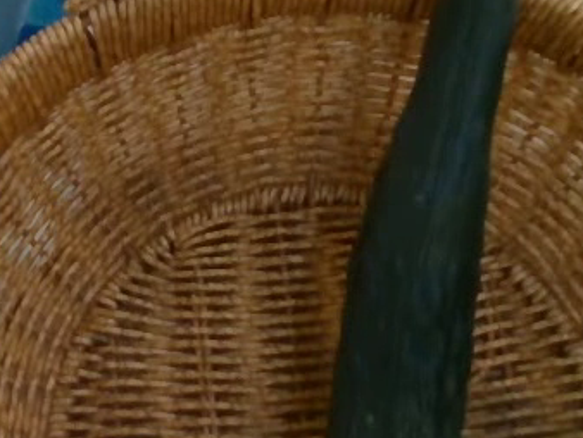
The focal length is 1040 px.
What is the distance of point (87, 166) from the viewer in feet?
1.084

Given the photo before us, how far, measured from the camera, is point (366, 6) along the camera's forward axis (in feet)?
1.041

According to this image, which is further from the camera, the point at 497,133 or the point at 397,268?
the point at 497,133

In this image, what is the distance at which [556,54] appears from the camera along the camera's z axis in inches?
12.17

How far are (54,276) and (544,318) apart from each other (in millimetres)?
154

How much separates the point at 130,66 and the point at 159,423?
11.0 centimetres

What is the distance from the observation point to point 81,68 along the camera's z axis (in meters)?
0.308

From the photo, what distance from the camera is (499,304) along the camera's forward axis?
1.091 ft

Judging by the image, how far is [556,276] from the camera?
0.332 meters

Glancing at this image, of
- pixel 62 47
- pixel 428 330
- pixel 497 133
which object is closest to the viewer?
pixel 428 330

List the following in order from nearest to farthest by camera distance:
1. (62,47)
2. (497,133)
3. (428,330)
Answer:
(428,330) → (62,47) → (497,133)

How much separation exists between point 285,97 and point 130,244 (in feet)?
0.228

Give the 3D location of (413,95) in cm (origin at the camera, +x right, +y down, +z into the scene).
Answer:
(3.2, -3.3, 28.5)

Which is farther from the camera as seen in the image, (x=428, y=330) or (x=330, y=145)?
(x=330, y=145)

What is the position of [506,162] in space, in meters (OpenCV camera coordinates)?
(0.067, -0.017, 0.338)

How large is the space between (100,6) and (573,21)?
131 mm

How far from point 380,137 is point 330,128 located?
0.016 meters

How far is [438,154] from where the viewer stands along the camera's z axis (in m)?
0.275

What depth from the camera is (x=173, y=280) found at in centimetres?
33.7

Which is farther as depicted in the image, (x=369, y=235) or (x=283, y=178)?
(x=283, y=178)

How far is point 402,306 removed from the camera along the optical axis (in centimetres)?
26.6

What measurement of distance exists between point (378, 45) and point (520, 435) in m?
0.125

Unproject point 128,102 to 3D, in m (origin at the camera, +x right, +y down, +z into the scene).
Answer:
(-0.051, -0.036, 0.325)
